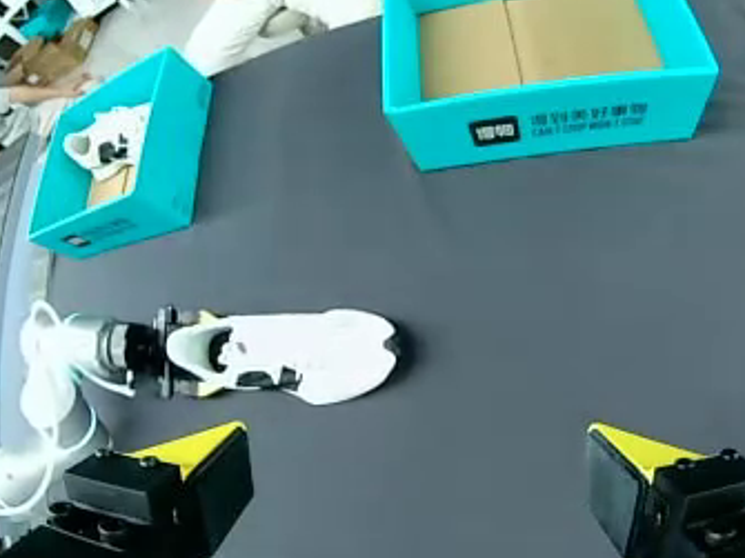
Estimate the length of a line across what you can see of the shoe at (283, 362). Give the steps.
True size ≈ 9.0 cm
Endpoints: (280, 315), (285, 391)
Apparent size = √((285 - 280)² + (391 - 315)²) = 76 px
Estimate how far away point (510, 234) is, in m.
0.555
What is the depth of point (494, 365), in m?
0.518
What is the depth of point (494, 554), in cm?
45.6
